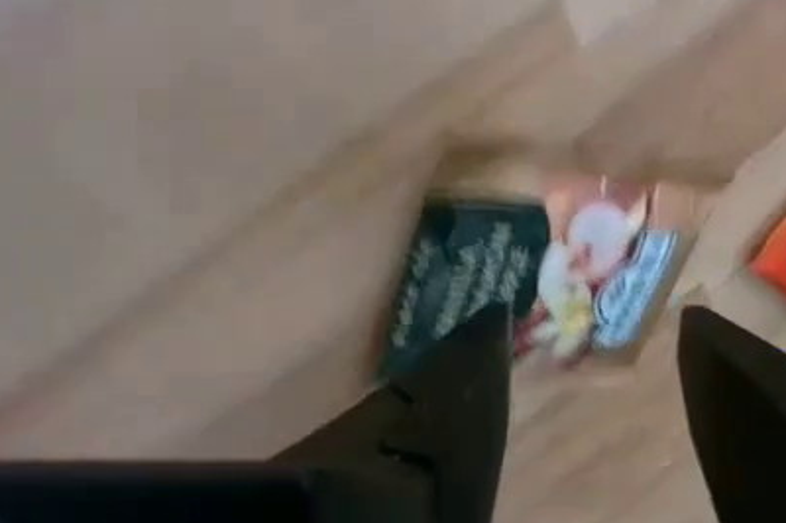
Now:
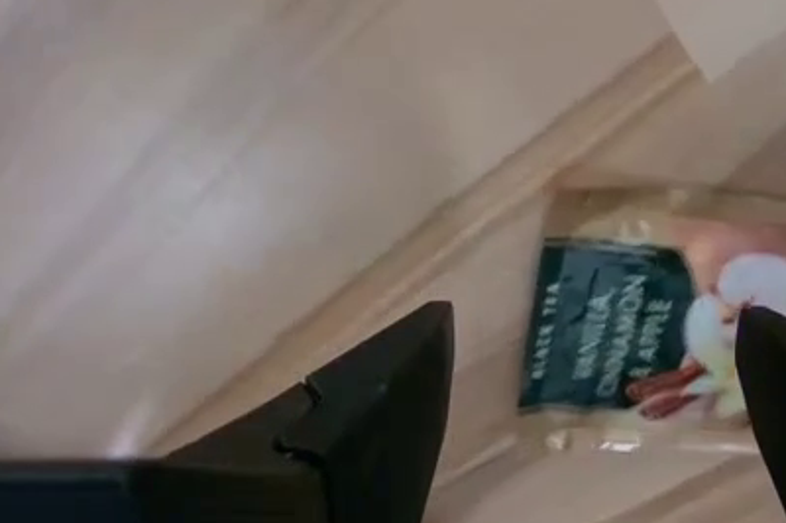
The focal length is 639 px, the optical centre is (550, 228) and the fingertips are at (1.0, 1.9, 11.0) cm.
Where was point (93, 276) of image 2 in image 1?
out of view
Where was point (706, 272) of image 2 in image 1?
[559, 222]
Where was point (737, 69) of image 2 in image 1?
[604, 39]
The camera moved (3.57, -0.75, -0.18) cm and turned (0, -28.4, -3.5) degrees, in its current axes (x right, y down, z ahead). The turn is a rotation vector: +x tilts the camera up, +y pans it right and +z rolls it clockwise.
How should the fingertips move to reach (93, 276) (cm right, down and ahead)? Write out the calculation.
Same point in image 1: out of view, so can't triangulate
Estimated depth ≈ 11.0 cm
Right of the camera = (x − centre x) × depth / focal length = (93 − 550) × 11.0 / 639 = -7.9 cm
Down from the camera = (y − centre y) × depth / focal length = (276 − 228) × 11.0 / 639 = 0.8 cm
From the fingertips = (right, down, depth) − fingertips = (-7.9, 0.8, 11.0) − (1.0, 1.9, 11.0) = (-8.9, -1.1, 0.0) cm
Would closing now pinch that exact spot? no
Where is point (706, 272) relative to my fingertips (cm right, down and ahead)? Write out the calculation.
Same point in image 1: (559, 222)
Lens distortion: small
With the camera's turn undone = (559, 222) rotated by (0, 28.4, 3.5) degrees = (907, 233)
Parallax in x = 907 − 706 = 201 px
Pixels from centre = 907 − 550 = 357 px
Depth = (focal length × move right − pixels from centre × move ahead) / parallax = (639 × 3.57 − 357 × (-0.18)) / 201 = (2281.23 − (-64.26)) / 201 = 2345.49 / 201 = 11.7 cm
Right of the camera = (x − centre x) × depth / focal length = (706 − 550) × 11.7 / 639 = 2.9 cm
Down from the camera = (y − centre y) × depth / focal length = (272 − 228) × 11.7 / 639 = 0.8 cm
From the fingertips = (right, down, depth) − fingertips = (2.9, 0.8, 11.7) − (1.0, 1.9, 11.0) = (1.9, -1.1, 0.7) cm
Would closing now pinch that exact spot? maybe
